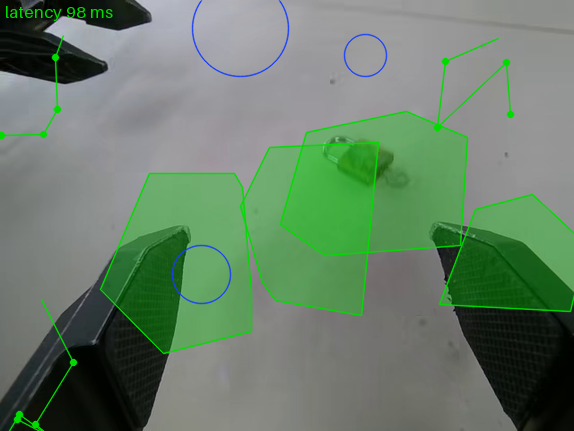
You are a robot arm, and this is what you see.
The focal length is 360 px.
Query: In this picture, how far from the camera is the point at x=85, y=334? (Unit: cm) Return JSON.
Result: {"estimate_cm": 5.7}
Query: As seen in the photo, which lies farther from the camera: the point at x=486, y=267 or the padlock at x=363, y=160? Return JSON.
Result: {"estimate": "padlock at x=363, y=160"}
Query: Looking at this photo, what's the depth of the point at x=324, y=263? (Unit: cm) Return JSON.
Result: {"estimate_cm": 17.6}
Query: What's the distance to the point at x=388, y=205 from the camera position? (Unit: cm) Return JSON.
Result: {"estimate_cm": 18.3}
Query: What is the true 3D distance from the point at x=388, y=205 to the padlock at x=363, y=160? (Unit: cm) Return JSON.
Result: {"estimate_cm": 3.2}
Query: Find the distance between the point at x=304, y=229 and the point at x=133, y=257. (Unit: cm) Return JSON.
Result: {"estimate_cm": 12.7}
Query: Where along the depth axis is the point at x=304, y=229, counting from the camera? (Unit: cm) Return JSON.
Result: {"estimate_cm": 19.2}
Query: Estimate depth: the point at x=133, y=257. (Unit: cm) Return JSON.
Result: {"estimate_cm": 7.2}
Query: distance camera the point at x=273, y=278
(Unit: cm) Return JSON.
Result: {"estimate_cm": 17.9}
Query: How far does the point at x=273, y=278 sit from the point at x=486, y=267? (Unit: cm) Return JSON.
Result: {"estimate_cm": 11.5}
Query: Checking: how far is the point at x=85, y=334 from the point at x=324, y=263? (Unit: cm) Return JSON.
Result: {"estimate_cm": 13.1}
